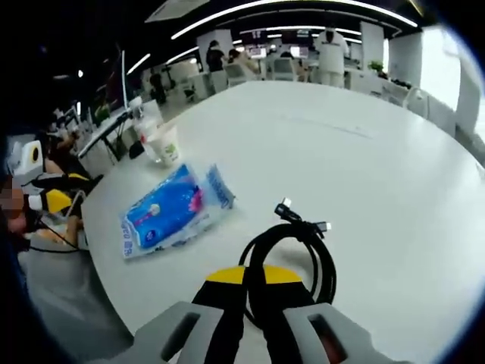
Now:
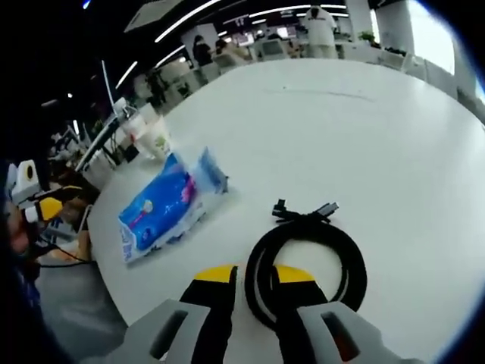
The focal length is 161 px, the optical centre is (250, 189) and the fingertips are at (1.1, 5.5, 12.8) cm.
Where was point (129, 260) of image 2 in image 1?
[129, 256]
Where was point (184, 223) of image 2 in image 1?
[190, 230]
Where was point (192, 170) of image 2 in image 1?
[201, 183]
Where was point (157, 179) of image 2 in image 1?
[166, 185]
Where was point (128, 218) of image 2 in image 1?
[134, 217]
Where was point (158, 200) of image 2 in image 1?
[165, 205]
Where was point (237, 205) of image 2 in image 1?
[241, 220]
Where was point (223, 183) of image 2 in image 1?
[230, 201]
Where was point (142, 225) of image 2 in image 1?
[147, 226]
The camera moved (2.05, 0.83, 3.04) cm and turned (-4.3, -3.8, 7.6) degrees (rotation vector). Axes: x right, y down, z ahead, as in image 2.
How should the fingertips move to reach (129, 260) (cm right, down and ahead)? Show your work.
In image 1: (129, 256)
Lens distortion: too large to triangulate
Depth by eye ≈ 16.7 cm
Right of the camera ≈ -17.7 cm
Down from the camera ≈ 10.4 cm
From the fingertips = (right, down, depth) - fingertips = (-17.7, 10.4, 16.7) - (1.1, 5.5, 12.8) = (-18.8, 4.9, 3.9) cm
Between the fingers? no
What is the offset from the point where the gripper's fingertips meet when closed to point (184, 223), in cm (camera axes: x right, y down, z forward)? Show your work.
In image 1: (190, 230)
Lens distortion: small
With the camera's turn undone = (190, 230) rotated by (4.3, 3.8, -7.6) degrees = (208, 223)
Parallax in x = 208 - 184 = 24 px
Pixels from centre = 208 - 250 = -42 px
Depth = (focal length × move right - pixels from centre × move ahead) / parallax = (161 × 2.05 - (-42) × 3.04) / 24 = (330.05 - (-127.68)) / 24 = 457.73 / 24 = 19.1 cm
Right of the camera ≈ -8.5 cm
Down from the camera ≈ 4.4 cm
From the fingertips = (right, down, depth) - fingertips = (-8.5, 4.4, 19.1) - (1.1, 5.5, 12.8) = (-9.6, -1.1, 6.3) cm
Between the fingers? no
